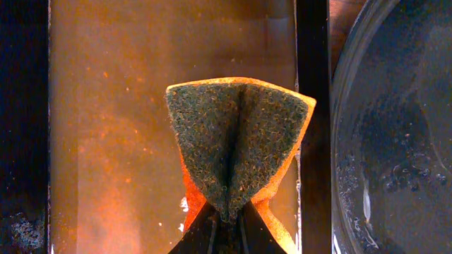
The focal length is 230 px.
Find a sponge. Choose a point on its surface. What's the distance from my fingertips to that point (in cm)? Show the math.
Where the fingertips would meet: pixel (225, 208), depth ~ 9.5 cm
Sponge: pixel (241, 117), depth ~ 9.2 cm
Ahead = object depth - fingertip depth = 9.2 - 9.5 = -0.3 cm
Right of the fingertips ~ 0.6 cm
Down from the fingertips ~ -3.8 cm
Straight-line distance = sqrt(ahead**2 + right**2 + down**2) = sqrt((-0.3)**2 + 0.6**2 + (-3.8)**2) = 3.9 cm
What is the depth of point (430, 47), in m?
0.157
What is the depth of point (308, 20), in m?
0.145
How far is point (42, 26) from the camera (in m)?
0.155
